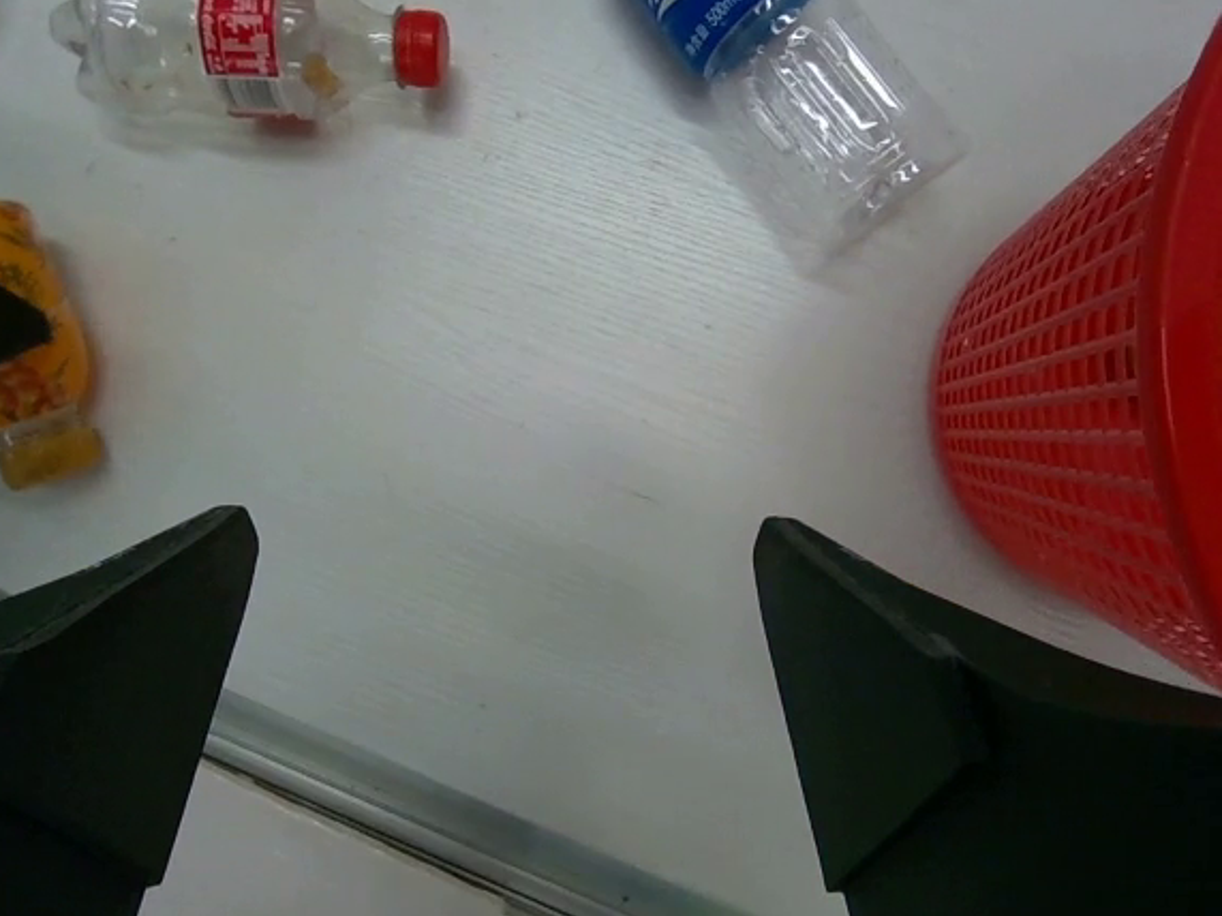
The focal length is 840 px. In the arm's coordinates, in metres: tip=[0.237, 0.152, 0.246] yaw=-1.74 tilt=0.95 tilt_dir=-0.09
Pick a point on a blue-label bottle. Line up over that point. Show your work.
Blue-label bottle: at (771, 20)
Going straight down, the gripper lands at: (579, 508)
Error right in the picture ~ 0.079 m
Error up in the picture ~ 0.200 m
Picture right, in the arm's axes = (cos(yaw), sin(yaw)) = (cos(-1.74), sin(-1.74)) = (-0.168, -0.986)
Picture up, in the arm's axes = (-sin(yaw), cos(yaw)) = (0.986, -0.168)
Move = error right * picture right + error up * picture up = 0.079 * (-0.168, -0.986) + 0.200 * (0.986, -0.168) = (0.184, -0.111) m
New position = tip + move = (0.237, 0.152) + (0.184, -0.111) = (0.421, 0.041) m
Length of the move = sqrt(0.184**2 + (-0.111)**2) = 0.215 m
Lined up already (within 0.02 m)? 0.215 >= 0.02, so no
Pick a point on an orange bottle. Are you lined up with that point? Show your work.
Orange bottle: at (11, 375)
Going straight down, the gripper lands at: (579, 508)
Error right in the picture ~ -0.234 m
Error up in the picture ~ 0.054 m
Picture right, in the arm's axes = (cos(yaw), sin(yaw)) = (cos(-1.74), sin(-1.74)) = (-0.168, -0.986)
Picture up, in the arm's axes = (-sin(yaw), cos(yaw)) = (0.986, -0.168)
Move = error right * picture right + error up * picture up = -0.234 * (-0.168, -0.986) + 0.054 * (0.986, -0.168) = (0.093, 0.222) m
New position = tip + move = (0.237, 0.152) + (0.093, 0.222) = (0.330, 0.374) m
Length of the move = sqrt(0.093**2 + 0.222**2) = 0.241 m
Lined up (within 0.02 m)? 0.241 >= 0.02, so no
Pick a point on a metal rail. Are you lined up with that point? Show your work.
Metal rail: at (409, 792)
Going straight down, the gripper lands at: (579, 508)
Error right in the picture ~ -0.078 m
Error up in the picture ~ -0.132 m
Picture right, in the arm's axes = (cos(yaw), sin(yaw)) = (cos(-1.74), sin(-1.74)) = (-0.168, -0.986)
Picture up, in the arm's axes = (-sin(yaw), cos(yaw)) = (0.986, -0.168)
Move = error right * picture right + error up * picture up = -0.078 * (-0.168, -0.986) + (-0.132) * (0.986, -0.168) = (-0.117, 0.099) m
New position = tip + move = (0.237, 0.152) + (-0.117, 0.099) = (0.120, 0.251) m
Length of the move = sqrt((-0.117)**2 + 0.099**2) = 0.153 m
Lined up (within 0.02 m)? 0.153 >= 0.02, so no
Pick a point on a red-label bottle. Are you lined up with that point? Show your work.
Red-label bottle: at (240, 35)
Going straight down, the gripper lands at: (579, 508)
Error right in the picture ~ -0.131 m
Error up in the picture ~ 0.188 m
Picture right, in the arm's axes = (cos(yaw), sin(yaw)) = (cos(-1.74), sin(-1.74)) = (-0.168, -0.986)
Picture up, in the arm's axes = (-sin(yaw), cos(yaw)) = (0.986, -0.168)
Move = error right * picture right + error up * picture up = -0.131 * (-0.168, -0.986) + 0.188 * (0.986, -0.168) = (0.207, 0.098) m
New position = tip + move = (0.237, 0.152) + (0.207, 0.098) = (0.444, 0.250) m
Length of the move = sqrt(0.207**2 + 0.098**2) = 0.229 m
Lined up (within 0.02 m)? 0.229 >= 0.02, so no
